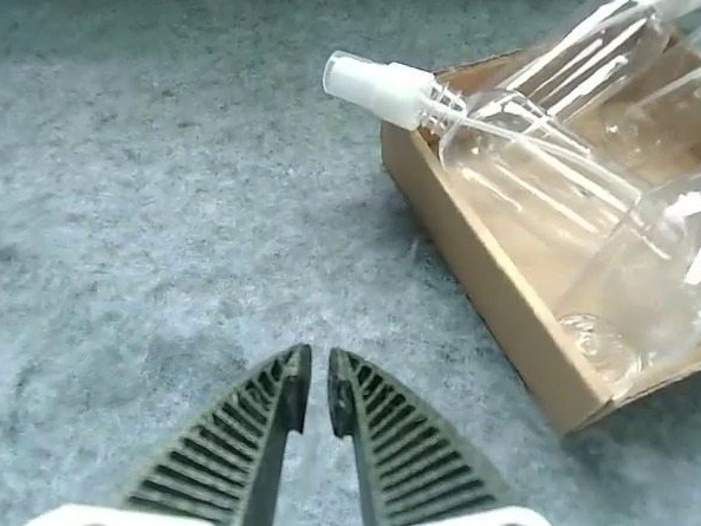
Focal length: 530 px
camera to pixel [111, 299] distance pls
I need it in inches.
8.9 in
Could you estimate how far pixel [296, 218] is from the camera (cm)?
24.9 cm
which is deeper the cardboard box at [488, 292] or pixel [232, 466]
The cardboard box at [488, 292]
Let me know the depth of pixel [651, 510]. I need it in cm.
18.2 cm
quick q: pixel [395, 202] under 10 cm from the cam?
No
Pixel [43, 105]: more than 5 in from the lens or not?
Yes
